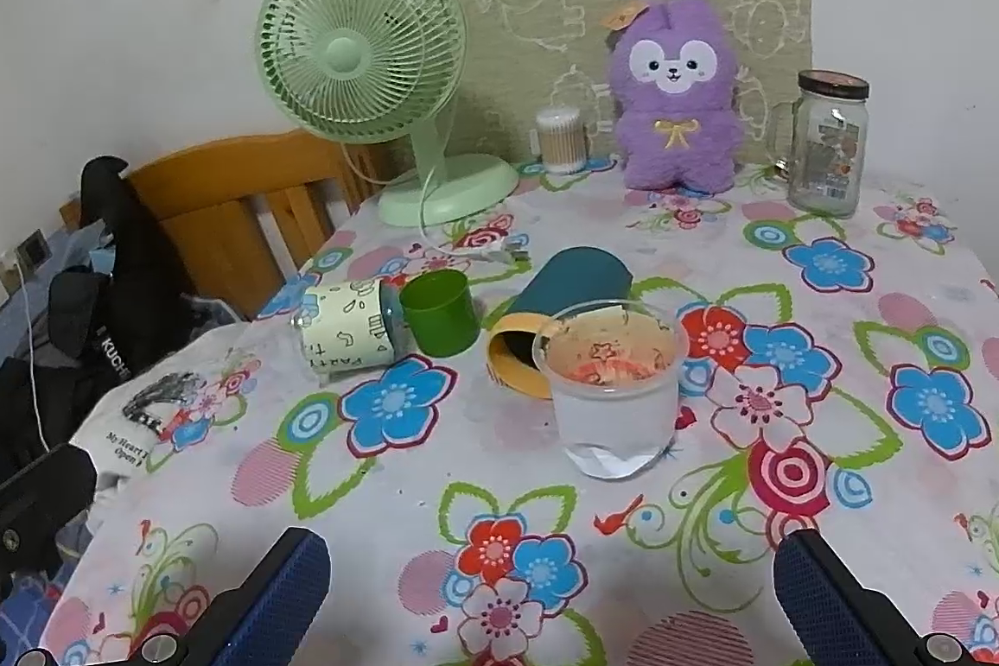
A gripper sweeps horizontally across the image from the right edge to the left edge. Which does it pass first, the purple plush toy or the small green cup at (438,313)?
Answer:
the purple plush toy
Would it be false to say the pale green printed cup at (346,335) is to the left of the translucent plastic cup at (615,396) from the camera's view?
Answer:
no
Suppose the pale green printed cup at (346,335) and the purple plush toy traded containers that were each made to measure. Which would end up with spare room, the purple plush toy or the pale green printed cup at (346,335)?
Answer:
the pale green printed cup
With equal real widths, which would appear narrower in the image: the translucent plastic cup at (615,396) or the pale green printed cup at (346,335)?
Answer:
the pale green printed cup
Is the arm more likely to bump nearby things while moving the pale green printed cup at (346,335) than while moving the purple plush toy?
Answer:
no
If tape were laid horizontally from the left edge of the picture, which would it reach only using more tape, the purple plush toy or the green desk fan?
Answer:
the purple plush toy
